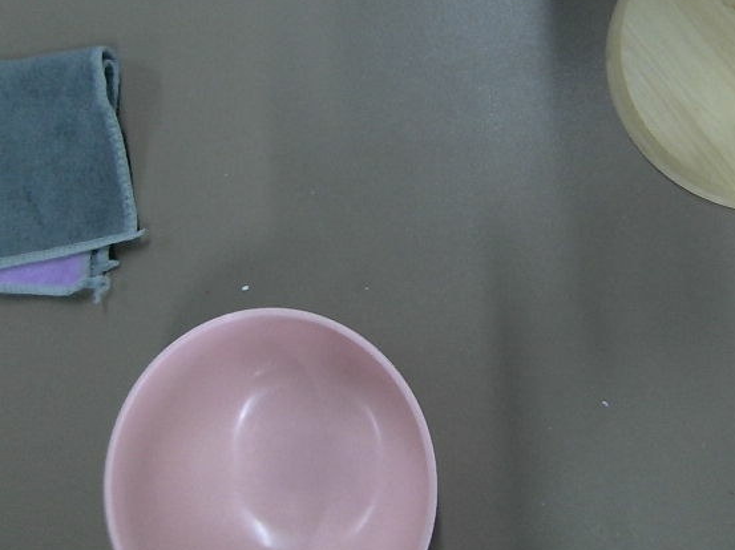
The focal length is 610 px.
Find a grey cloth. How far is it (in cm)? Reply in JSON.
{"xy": [67, 191], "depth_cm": 31.8}
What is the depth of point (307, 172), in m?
0.313
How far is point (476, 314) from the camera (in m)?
0.295
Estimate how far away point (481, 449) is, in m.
0.287
